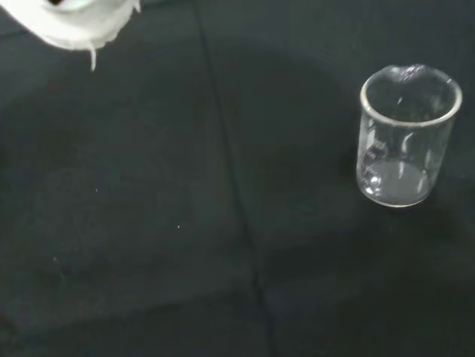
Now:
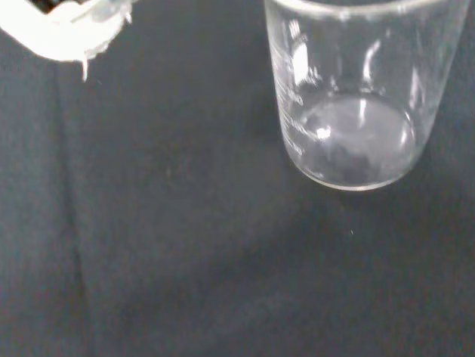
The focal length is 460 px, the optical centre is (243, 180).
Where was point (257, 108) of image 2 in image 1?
[340, 158]
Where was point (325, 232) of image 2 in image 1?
[375, 227]
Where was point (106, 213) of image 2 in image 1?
[255, 204]
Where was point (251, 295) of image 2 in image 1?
[335, 252]
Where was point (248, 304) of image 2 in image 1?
[333, 256]
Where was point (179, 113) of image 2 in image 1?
[295, 156]
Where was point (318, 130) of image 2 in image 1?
[378, 172]
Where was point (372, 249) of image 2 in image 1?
[400, 237]
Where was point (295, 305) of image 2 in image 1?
[358, 259]
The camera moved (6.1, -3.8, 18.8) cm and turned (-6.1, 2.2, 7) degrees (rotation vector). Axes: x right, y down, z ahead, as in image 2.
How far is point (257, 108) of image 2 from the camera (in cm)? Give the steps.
In image 1: (340, 158)
Lens distortion: small
Corrected for the turn = (340, 158) rotated by (6.1, -2.2, -7) degrees = (316, 98)
Shift in x = 316 − 257 = 59 px
Pixels from centre = 316 − 243 = 73 px
Depth = (focal length × move right − pixels from centre × move ahead) / shift = (460 × 6.1 − 73 × 18.8) / 59 = (2806 − 1372.4) / 59 = 1433.6 / 59 = 24.3 cm
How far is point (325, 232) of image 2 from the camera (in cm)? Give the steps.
In image 1: (375, 227)
Lens distortion: small
Corrected for the turn = (375, 227) rotated by (6.1, -2.2, -7) degrees = (357, 163)
Shift in y = 163 − 232 = -69 px
Pixels from centre = 163 − 180 = -17 px
Depth = (focal length × move down − pixels from centre × move ahead) / shift = (460 × (-3.8) − (-17) × 18.8) / (-69) = (-1748 − (-319.6)) / (-69) = -1428.4 / (-69) = 20.7 cm
